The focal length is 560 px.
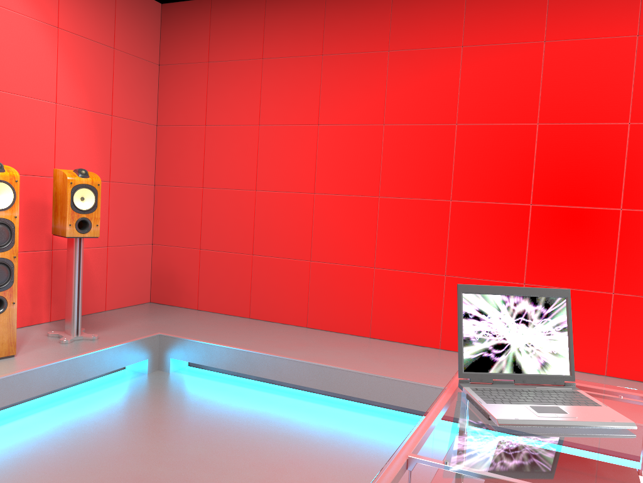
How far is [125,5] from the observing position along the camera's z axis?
4258 mm

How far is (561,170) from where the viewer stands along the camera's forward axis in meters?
3.40

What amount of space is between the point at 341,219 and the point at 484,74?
135cm

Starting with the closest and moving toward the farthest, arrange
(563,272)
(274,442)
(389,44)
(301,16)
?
(274,442) < (563,272) < (389,44) < (301,16)

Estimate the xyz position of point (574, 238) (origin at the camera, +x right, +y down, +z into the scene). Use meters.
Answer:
(1.54, -0.02, 3.38)

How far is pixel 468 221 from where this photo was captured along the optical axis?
3642mm

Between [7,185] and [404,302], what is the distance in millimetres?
2506

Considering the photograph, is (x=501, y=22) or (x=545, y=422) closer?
(x=545, y=422)

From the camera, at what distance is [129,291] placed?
4548 mm

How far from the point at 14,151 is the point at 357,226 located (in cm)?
229

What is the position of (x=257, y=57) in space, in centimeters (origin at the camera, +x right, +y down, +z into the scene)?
(-49, -140, 425)

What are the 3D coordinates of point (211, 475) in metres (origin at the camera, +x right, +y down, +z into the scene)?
(-0.47, 1.00, 2.38)

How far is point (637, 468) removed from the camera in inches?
43.8

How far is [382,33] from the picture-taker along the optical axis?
384 cm

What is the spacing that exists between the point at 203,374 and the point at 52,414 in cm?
101

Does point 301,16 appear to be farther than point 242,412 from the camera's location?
Yes

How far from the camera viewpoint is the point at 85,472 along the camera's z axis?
7.67 ft

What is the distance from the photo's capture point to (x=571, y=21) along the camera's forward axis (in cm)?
335

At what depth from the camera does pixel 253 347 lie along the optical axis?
11.6ft

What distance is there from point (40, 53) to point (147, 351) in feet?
6.76

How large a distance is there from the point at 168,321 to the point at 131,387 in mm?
776

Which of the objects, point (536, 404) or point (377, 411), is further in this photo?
point (377, 411)

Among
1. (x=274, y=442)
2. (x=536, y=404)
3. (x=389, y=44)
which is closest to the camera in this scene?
(x=536, y=404)
